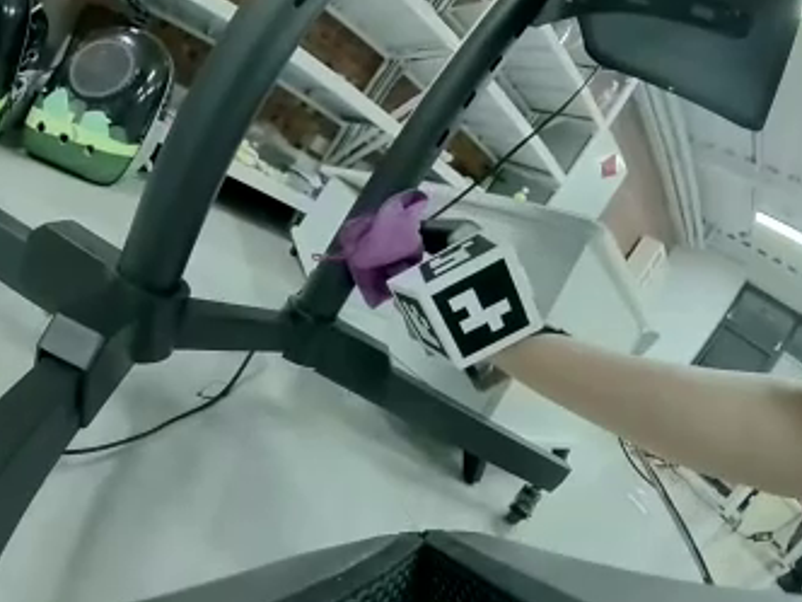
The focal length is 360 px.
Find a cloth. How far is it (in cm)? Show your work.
Pixel: (380, 240)
Edges: (350, 274), (423, 218)
Size in the image = sqrt((423 - 350)**2 + (274 - 218)**2) = 92 px
True size ~ 9.1 cm
Distance from the camera = focal length * true size / size in the image = 360 * 9.1 / 92 = 35.6 cm
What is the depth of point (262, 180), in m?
1.151
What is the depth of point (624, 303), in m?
0.640
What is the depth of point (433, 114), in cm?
33.2
